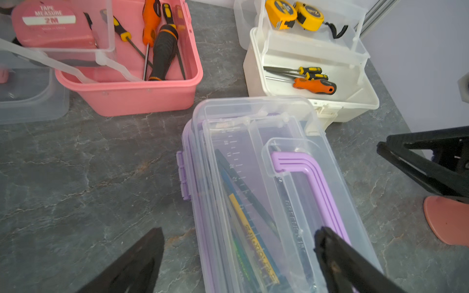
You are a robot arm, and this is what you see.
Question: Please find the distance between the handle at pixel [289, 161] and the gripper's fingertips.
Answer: 9 centimetres

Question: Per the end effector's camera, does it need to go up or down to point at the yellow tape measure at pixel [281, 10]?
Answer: Up

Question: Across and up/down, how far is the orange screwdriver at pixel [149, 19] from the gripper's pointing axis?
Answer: 16 centimetres to the left, 14 centimetres up

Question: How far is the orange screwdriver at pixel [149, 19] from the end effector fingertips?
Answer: 36 centimetres

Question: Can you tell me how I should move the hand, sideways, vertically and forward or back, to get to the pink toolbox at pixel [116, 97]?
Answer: 15 centimetres to the left, 5 centimetres up, 14 centimetres forward

